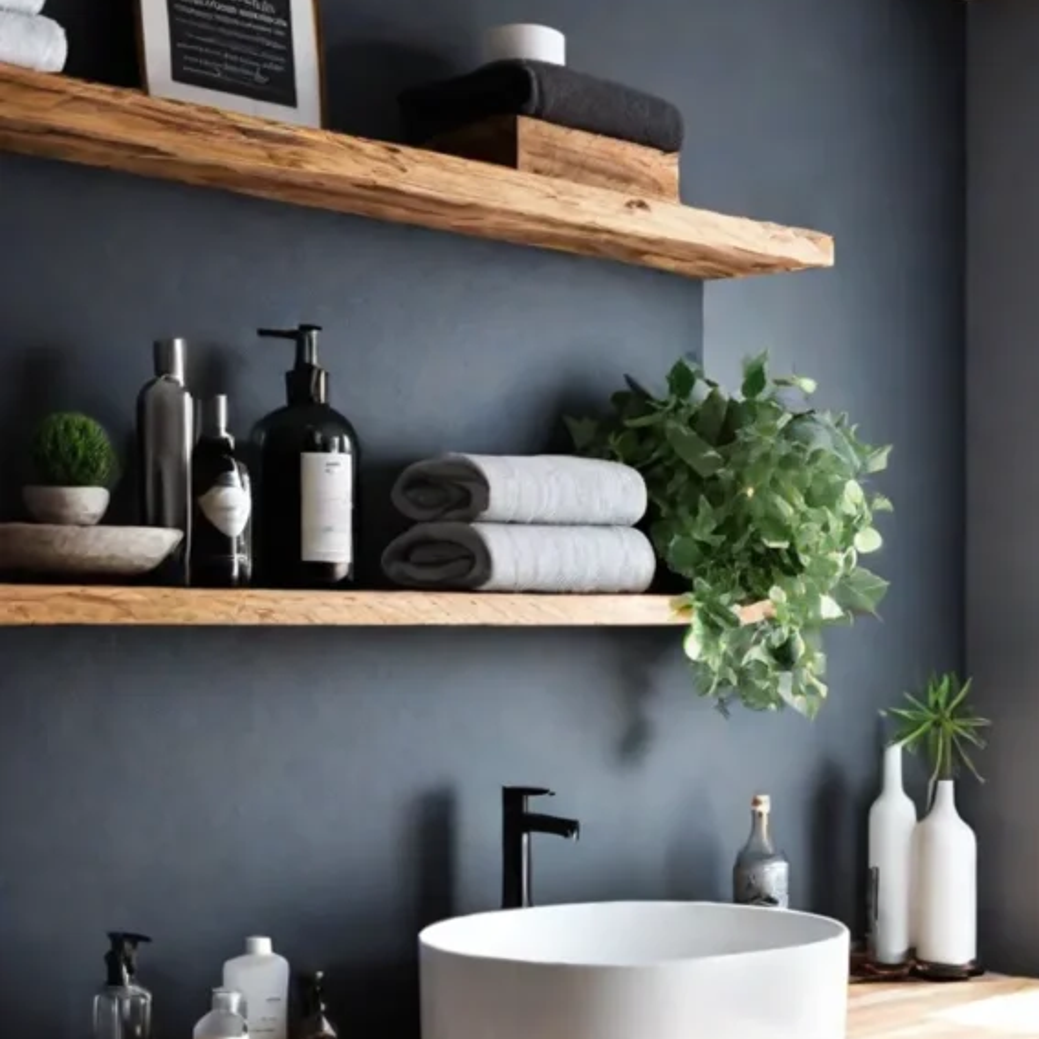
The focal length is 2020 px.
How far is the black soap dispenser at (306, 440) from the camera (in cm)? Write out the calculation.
Opposite edges: (306, 323), (306, 587)
Actual size ≈ 31.0 cm
Apparent size = 587 - 323 = 264 px
Depth = focal length × actual size / apparent size = 2020 × 31.0 / 264 = 237.2 cm
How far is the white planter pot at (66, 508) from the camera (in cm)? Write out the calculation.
Opposite edges: (22, 499), (110, 499)
Actual size ≈ 9.1 cm
Apparent size = 110 - 22 = 88 px
Depth = focal length × actual size / apparent size = 2020 × 9.1 / 88 = 208.9 cm
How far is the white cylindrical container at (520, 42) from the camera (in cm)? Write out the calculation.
Opposite edges: (484, 41), (566, 47)
Actual size ≈ 10.3 cm
Apparent size = √((566 - 484)² + (47 - 41)²) = 82 px
Depth = focal length × actual size / apparent size = 2020 × 10.3 / 82 = 253.7 cm
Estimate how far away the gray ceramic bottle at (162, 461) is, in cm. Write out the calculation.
Opposite edges: (166, 338), (165, 580)
Actual size ≈ 26.7 cm
Apparent size = √((166 - 165)² + (580 - 338)²) = 242 px
Depth = focal length × actual size / apparent size = 2020 × 26.7 / 242 = 222.9 cm
